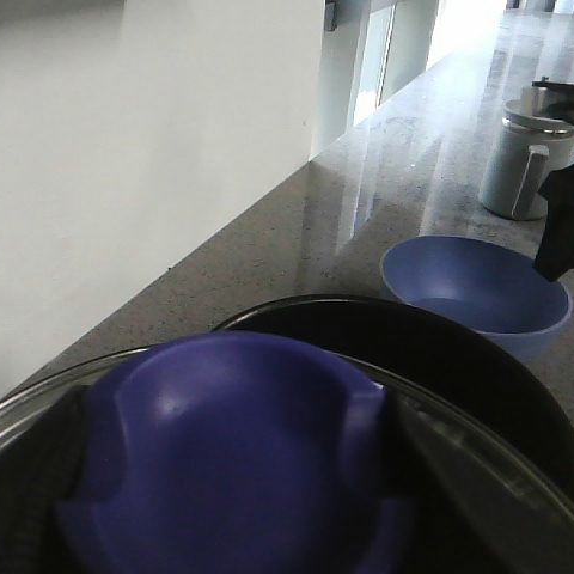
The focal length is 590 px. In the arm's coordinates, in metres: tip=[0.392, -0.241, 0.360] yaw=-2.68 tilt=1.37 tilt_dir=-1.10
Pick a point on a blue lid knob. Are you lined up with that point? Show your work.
Blue lid knob: pixel (229, 459)
Going straight down, the gripper lands at: (233, 430)
Error right in the image ≈ -0.001 m
Error up in the image ≈ -0.017 m
Image right, in the arm's axes = (cos(yaw), sin(yaw)) = (cos(-2.68), sin(-2.68)) = (-0.895, -0.445)
Image up, in the arm's axes = (-sin(yaw), cos(yaw)) = (0.445, -0.895)
Move = error right × image right + error up × image up = -0.001 × (-0.895, -0.445) + (-0.017) × (0.445, -0.895) = (-0.007, 0.016) m
Goal = tip + move = (0.392, -0.241) + (-0.007, 0.016) = (0.385, -0.225) m
Length of the move = √((-0.007)² + 0.016²) = 0.017 m
Lined up (within 0.02 m)? 0.017 < 0.02, so yes
